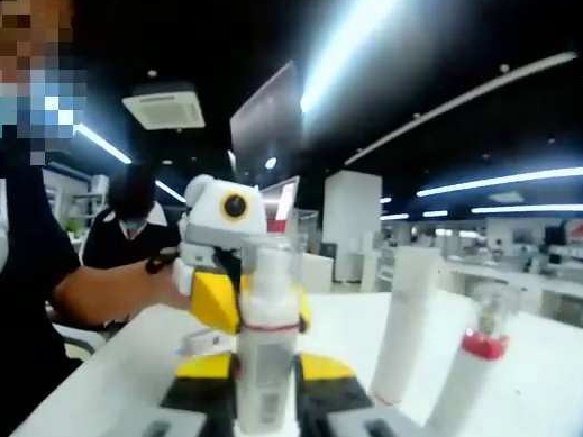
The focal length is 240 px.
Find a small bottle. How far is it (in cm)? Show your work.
Location: (269, 290)
Edges: (238, 334), (297, 337)
Apparent size = sqrt((297 - 238)^2 + (337 - 334)^2) = 59 px
True size: about 2.8 cm
Depth = focal length * true size / apparent size = 240 * 2.8 / 59 = 11.4 cm
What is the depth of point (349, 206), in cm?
491.6
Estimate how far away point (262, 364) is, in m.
0.105
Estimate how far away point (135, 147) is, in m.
3.856
